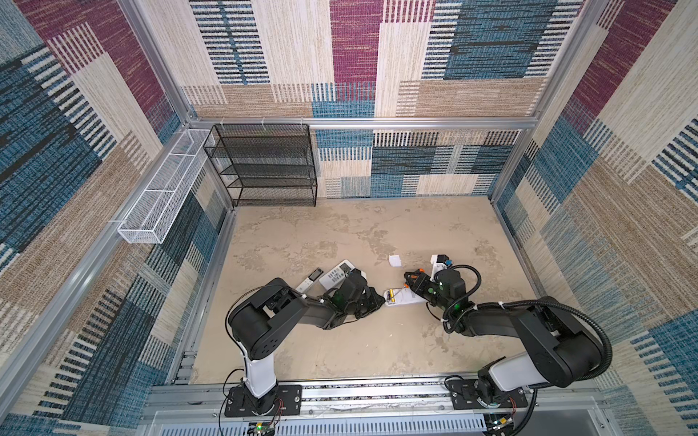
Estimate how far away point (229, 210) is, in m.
1.26
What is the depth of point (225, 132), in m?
0.96
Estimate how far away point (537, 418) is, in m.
0.73
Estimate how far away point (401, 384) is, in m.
0.78
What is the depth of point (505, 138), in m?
1.07
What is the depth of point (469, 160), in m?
1.15
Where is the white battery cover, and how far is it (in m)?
(394, 260), 1.041 m
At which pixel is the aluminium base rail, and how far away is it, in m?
(404, 407), 0.738 m
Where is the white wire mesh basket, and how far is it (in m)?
(158, 201), 0.755 m
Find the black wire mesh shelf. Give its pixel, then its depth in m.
(263, 164), 1.125 m
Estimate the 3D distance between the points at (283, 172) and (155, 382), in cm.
81.3
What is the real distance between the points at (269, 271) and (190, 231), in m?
0.30
